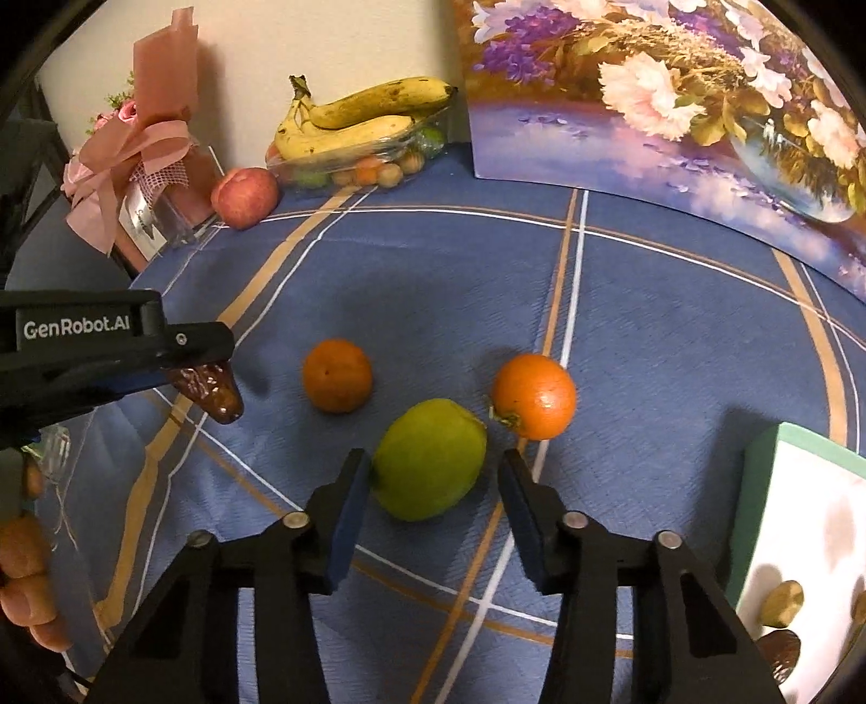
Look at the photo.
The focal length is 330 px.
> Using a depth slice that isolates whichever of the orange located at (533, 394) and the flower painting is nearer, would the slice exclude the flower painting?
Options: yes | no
yes
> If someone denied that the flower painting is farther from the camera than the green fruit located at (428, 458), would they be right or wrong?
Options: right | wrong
wrong
